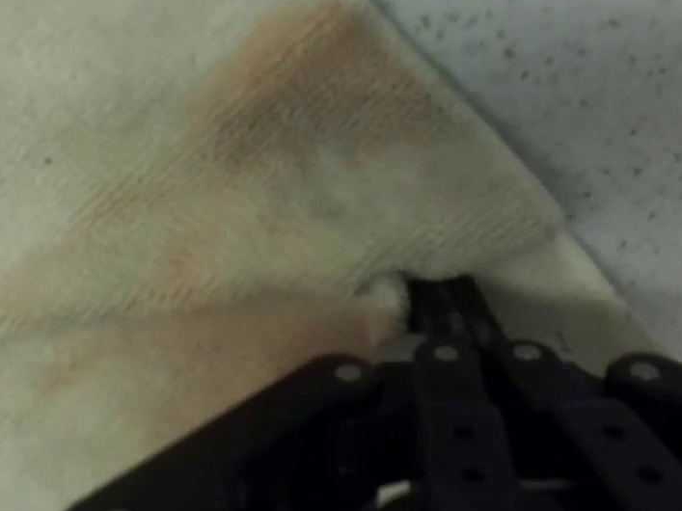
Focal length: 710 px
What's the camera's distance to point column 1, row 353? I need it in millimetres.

162 mm.

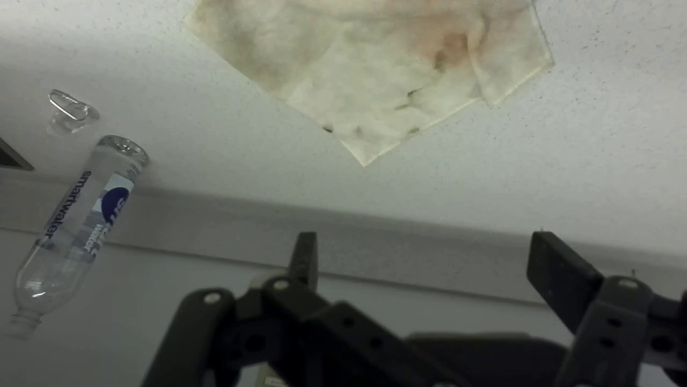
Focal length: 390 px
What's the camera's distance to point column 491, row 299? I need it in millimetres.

702 mm.

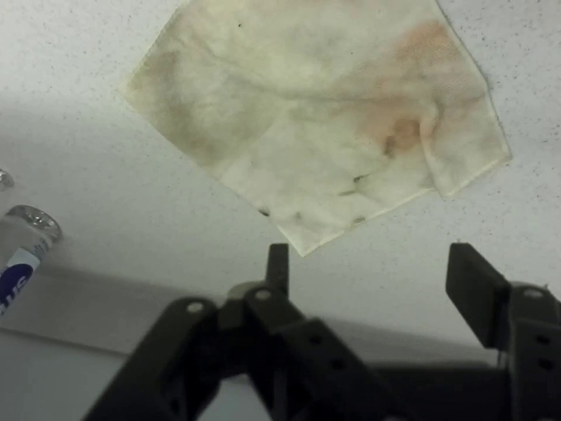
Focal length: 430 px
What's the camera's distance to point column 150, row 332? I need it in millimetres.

106 mm.

